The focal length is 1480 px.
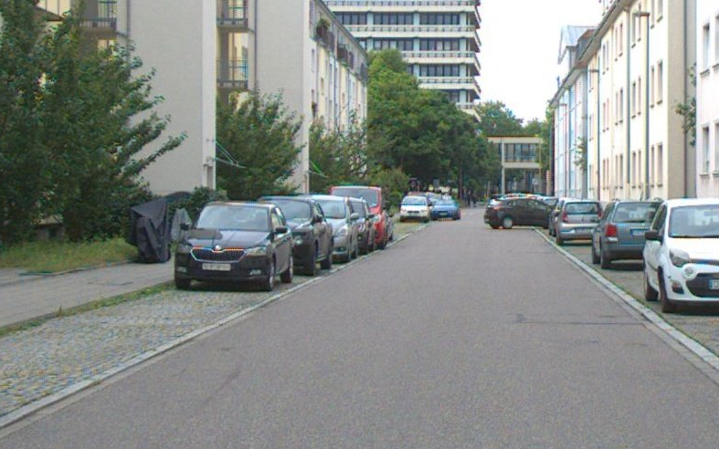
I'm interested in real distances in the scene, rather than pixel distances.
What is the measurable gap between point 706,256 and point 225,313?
6595 millimetres

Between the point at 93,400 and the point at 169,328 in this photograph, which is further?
the point at 169,328

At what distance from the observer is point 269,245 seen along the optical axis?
84.2 feet

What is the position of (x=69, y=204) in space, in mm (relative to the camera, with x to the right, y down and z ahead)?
(-6938, -463, 36659)

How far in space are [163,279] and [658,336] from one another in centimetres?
1278

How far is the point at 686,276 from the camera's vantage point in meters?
19.1

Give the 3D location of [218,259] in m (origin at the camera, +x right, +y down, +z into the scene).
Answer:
(-2.33, 0.55, 25.19)

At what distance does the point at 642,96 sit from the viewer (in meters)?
62.5

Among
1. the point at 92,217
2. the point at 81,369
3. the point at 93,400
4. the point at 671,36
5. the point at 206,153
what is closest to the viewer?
the point at 93,400

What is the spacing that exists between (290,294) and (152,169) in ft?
72.2

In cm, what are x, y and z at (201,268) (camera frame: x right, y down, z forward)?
(-262, 70, 2519)

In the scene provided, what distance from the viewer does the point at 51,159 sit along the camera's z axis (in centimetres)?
3132

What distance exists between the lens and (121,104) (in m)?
36.8

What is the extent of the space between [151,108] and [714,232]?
1110 inches

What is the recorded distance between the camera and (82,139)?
32249mm

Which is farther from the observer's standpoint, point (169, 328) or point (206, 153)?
point (206, 153)

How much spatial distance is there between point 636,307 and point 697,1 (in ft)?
93.0

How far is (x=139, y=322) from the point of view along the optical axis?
18896mm

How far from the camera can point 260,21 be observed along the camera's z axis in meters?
69.6

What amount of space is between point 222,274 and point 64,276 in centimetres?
282

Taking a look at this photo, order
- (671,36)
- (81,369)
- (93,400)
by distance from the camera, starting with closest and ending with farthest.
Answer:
1. (93,400)
2. (81,369)
3. (671,36)

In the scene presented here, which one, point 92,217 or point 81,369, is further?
point 92,217

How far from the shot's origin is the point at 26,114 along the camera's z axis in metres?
31.0
